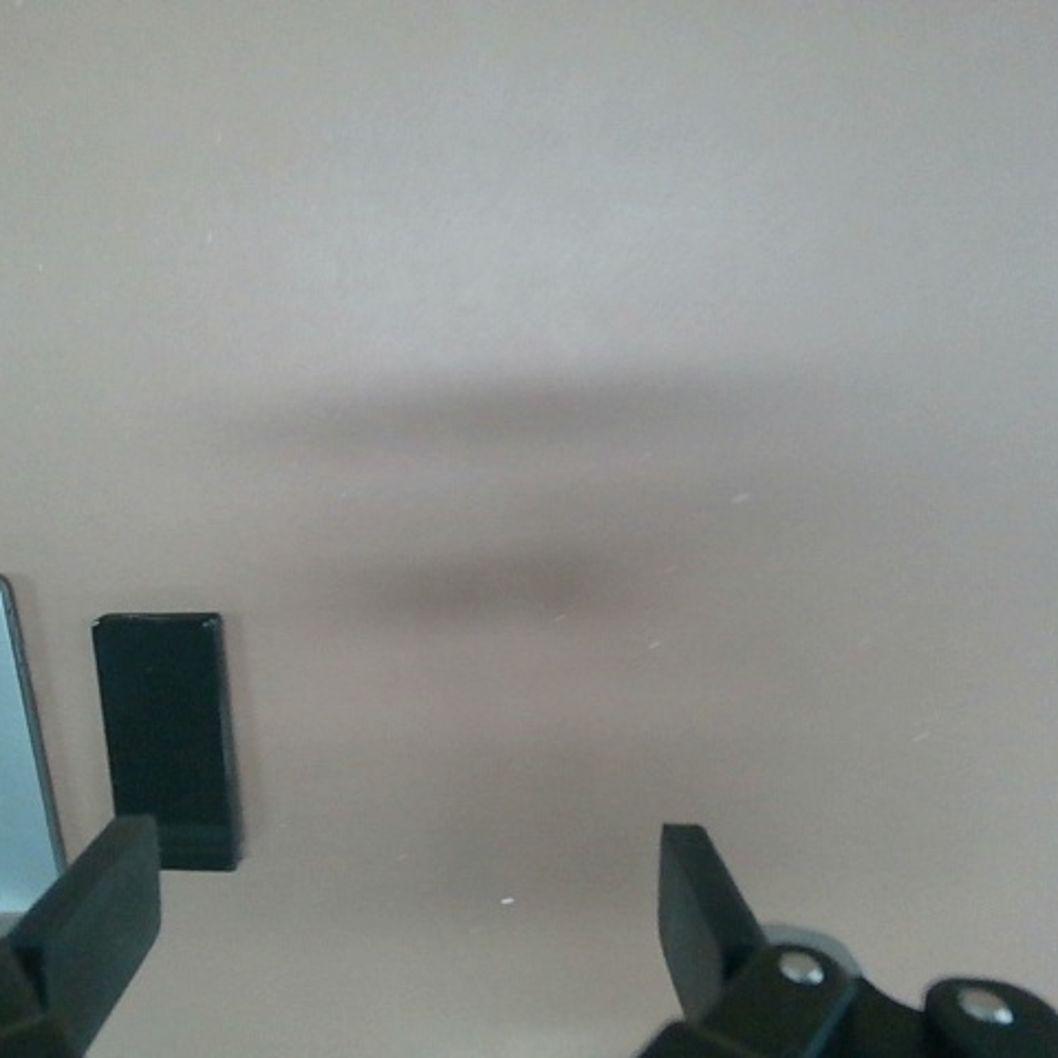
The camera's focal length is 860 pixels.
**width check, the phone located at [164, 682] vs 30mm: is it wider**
Yes

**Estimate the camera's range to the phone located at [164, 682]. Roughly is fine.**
48cm

